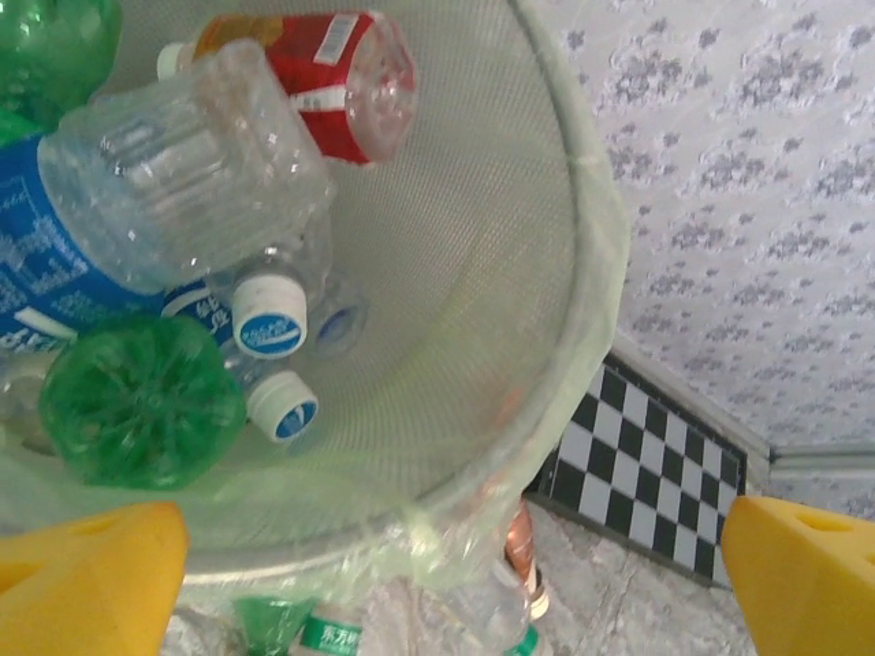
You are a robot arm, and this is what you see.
Q1. The bin @ [591, 260] or the red-labelled bottle @ [321, 75]: which is closer to the fingertips of the gripper?
A1. the bin

Q2. Where is the red-labelled bottle @ [321, 75] relative to the green bottle @ [141, 401] in the image, left or right?
A2. right

Q3. As seen in the picture, which way should the gripper move horizontally to close the gap between itself and the green-labelled bottle @ [328, 632]?
A3. left

